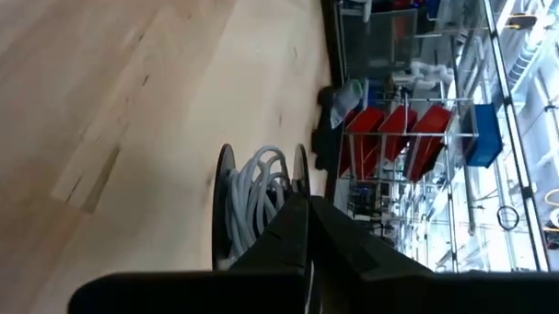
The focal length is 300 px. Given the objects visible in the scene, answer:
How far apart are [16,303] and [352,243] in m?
0.10

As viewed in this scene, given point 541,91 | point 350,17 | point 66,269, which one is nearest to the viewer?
point 66,269

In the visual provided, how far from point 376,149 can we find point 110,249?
344.5 centimetres

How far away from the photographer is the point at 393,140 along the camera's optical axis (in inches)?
118.73

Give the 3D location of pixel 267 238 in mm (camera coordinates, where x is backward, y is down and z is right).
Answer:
(-70, 19, -3)

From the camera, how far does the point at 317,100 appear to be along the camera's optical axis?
0.48 metres

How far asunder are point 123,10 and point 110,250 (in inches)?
3.80

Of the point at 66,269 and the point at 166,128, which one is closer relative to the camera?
the point at 66,269

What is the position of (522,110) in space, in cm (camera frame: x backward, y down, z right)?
(-351.9, -56.1, 290.4)

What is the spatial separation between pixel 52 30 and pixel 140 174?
63 mm

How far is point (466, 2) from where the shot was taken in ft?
14.13

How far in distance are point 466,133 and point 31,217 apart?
3.35 meters

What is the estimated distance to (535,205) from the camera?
10.318 feet

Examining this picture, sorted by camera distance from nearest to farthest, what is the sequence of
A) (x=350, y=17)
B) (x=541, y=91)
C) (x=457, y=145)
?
(x=350, y=17) < (x=457, y=145) < (x=541, y=91)

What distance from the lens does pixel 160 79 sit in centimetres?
14.0

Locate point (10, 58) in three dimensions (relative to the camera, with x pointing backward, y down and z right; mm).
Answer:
(-83, -28, -76)

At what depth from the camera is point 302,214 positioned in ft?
0.28

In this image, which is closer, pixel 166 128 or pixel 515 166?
pixel 166 128

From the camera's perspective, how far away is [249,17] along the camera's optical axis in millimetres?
225

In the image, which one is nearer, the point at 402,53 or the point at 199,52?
the point at 199,52

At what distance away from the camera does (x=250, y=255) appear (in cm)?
6.3

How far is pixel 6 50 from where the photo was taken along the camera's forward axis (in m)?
0.08

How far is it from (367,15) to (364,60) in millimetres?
454
